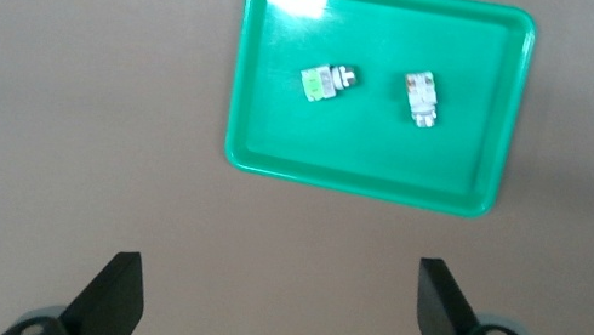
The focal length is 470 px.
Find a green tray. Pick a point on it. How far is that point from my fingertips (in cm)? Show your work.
Where the fingertips would meet: pixel (281, 285), depth ≈ 16.4 cm
Green tray: pixel (357, 141), depth ≈ 59.7 cm
Forward = object depth - fingertip depth = 59.7 - 16.4 = 43.3 cm
Right of the fingertips ≈ 6.9 cm
Down from the fingertips ≈ -1.9 cm
Distance = √(forward² + right² + down²) = √(43.3² + 6.9² + (-1.9)²) = 43.9 cm
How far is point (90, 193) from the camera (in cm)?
65.6
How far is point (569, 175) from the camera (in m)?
0.570
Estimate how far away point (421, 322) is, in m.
0.149
